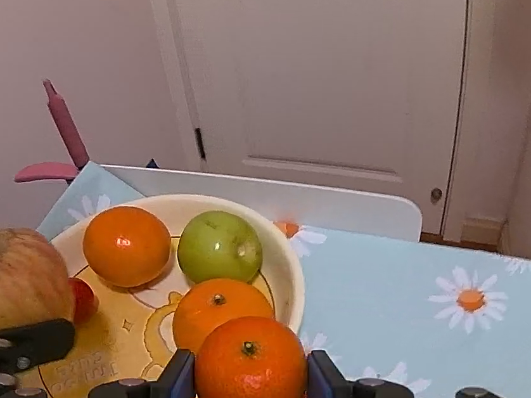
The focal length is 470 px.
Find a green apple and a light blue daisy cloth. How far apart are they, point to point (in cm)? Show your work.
Green apple: pixel (217, 244), depth ≈ 28.7 cm
Light blue daisy cloth: pixel (436, 320), depth ≈ 28.3 cm
Difference in the image plane ≈ 14.7 cm
Depth difference = 28.7 - 28.3 = 0.4 cm
Straight-line distance = √(difference in the image plane² + depth difference²) = √(14.7² + 0.4²) = 14.7 cm
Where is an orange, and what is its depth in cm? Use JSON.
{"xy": [249, 367], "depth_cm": 12.8}
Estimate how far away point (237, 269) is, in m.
0.290
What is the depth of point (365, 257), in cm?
32.8
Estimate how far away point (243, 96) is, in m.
1.289
